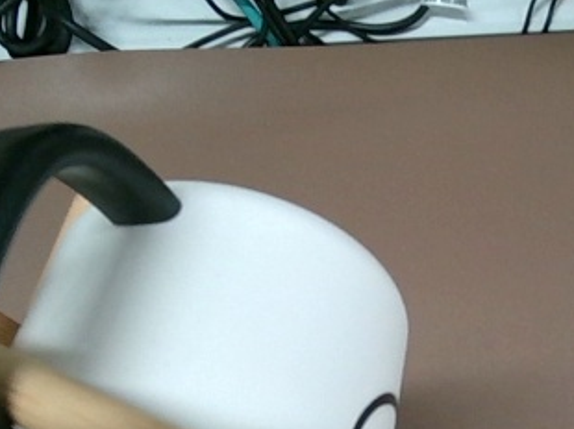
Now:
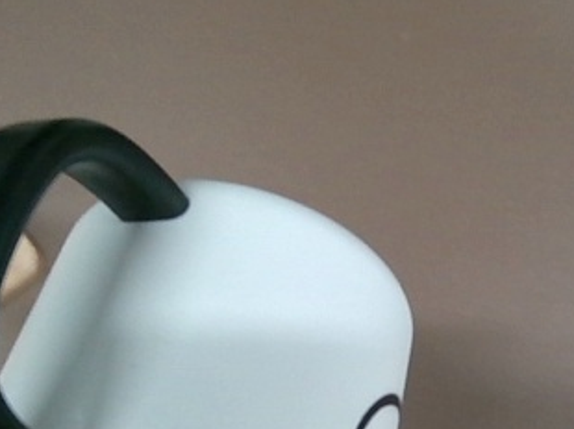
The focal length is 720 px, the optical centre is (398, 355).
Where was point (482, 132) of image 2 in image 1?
out of view
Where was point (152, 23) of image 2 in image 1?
[433, 213]
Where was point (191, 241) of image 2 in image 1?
moved
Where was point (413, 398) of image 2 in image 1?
out of view
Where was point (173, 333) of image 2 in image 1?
moved
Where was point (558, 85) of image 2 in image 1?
out of view
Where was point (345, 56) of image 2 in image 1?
out of view
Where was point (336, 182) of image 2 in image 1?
out of view
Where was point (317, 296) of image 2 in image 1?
moved
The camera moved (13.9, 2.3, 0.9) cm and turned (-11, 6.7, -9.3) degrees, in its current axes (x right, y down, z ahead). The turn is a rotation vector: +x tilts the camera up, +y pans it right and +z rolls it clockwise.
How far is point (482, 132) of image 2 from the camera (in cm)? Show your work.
In image 1: out of view, so can't triangulate
Depth by eye ≈ 46.4 cm
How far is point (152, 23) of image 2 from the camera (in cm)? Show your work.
In image 1: (433, 213)
Lens distortion: small
Without the rotation = (433, 213) rotated by (11, -6.7, 9.3) degrees = (384, 64)
Parallax in x = 384 − 152 = 232 px
Pixels from centre = 384 − 398 = -14 px
Depth = (focal length × move right − pixels from centre × move ahead) ÷ parallax = (720 × 13.9 − (-14) × 0.9) ÷ 232 = (10008 − (-12.6)) ÷ 232 = 10020.6 ÷ 232 = 43.2 cm
